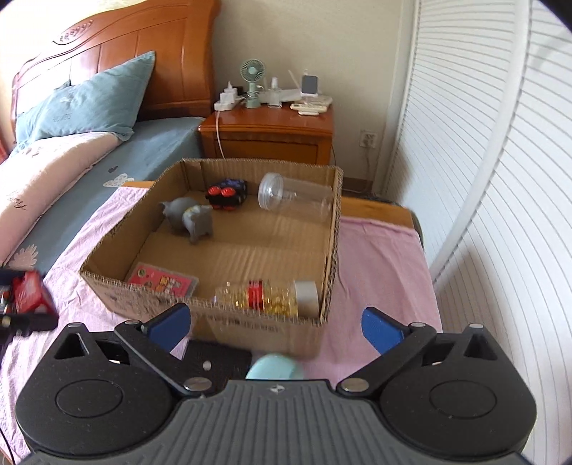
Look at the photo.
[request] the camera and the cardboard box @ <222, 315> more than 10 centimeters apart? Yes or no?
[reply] Yes.
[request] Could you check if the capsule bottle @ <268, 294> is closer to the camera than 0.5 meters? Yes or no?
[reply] Yes.
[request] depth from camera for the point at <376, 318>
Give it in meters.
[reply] 0.109 meters.
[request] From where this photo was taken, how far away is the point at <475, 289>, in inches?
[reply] 16.0 inches.
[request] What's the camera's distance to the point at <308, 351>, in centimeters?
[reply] 21.4 centimeters.
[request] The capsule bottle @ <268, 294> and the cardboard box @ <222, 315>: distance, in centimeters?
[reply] 4.6 centimeters.
